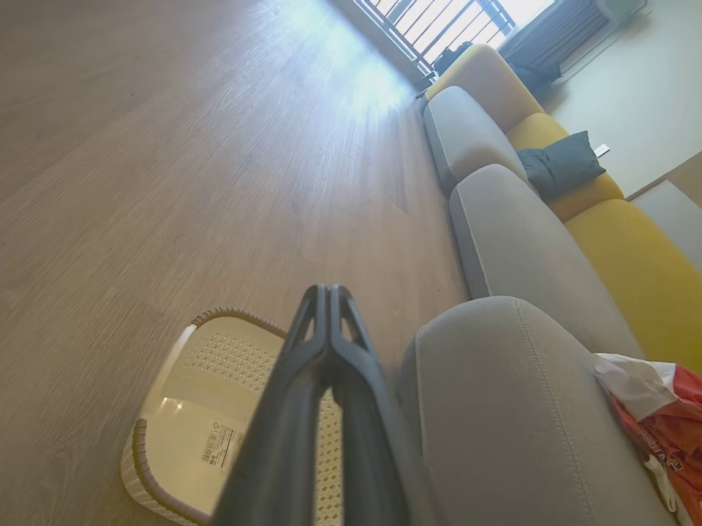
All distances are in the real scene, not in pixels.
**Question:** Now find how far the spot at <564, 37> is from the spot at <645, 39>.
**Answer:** About 0.614 m.

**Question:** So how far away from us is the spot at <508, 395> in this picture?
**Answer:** About 0.568 m.

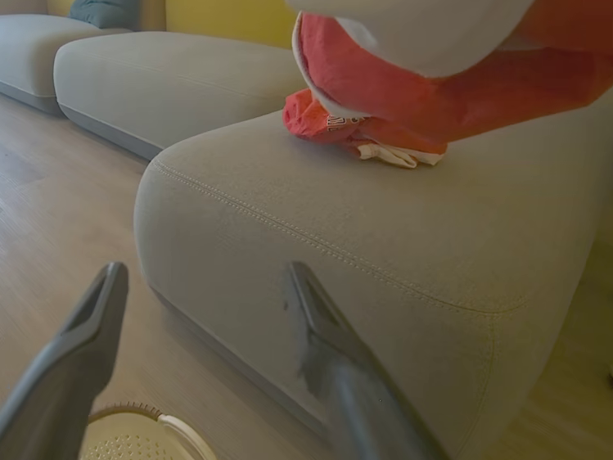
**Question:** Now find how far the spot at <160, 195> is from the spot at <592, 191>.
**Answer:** About 0.635 m.

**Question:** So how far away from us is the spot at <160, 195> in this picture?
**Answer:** About 0.572 m.

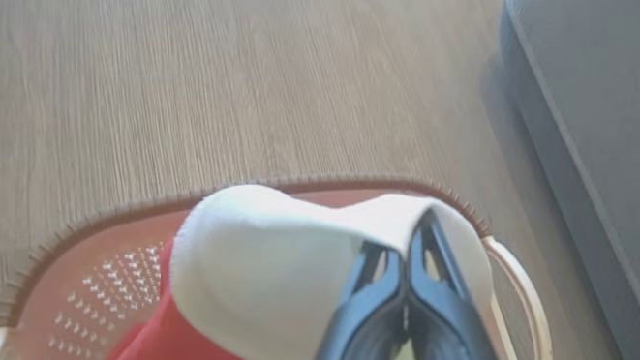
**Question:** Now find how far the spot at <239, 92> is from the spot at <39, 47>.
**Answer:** About 0.186 m.

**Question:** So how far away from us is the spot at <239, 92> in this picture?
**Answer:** About 0.528 m.

